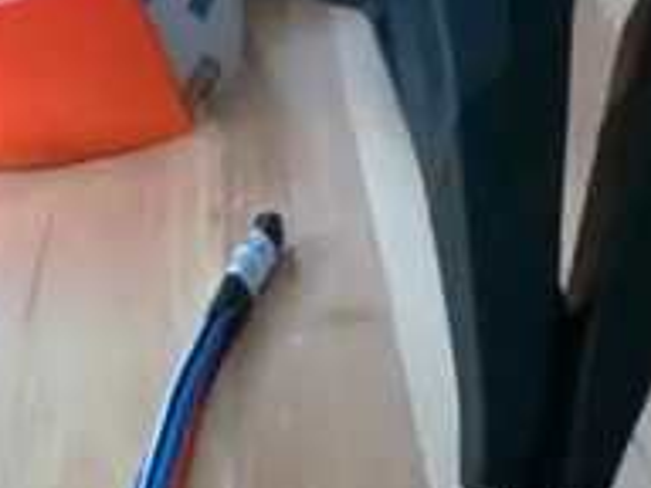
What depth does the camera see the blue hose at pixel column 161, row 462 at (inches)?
10.0
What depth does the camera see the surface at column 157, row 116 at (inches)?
15.4
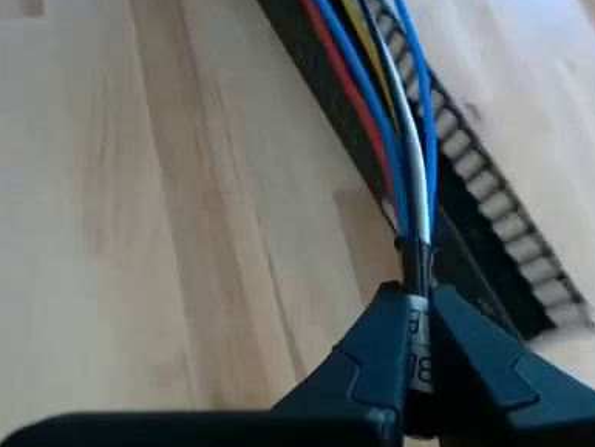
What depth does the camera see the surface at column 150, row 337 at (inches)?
9.6
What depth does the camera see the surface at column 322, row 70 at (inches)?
11.5
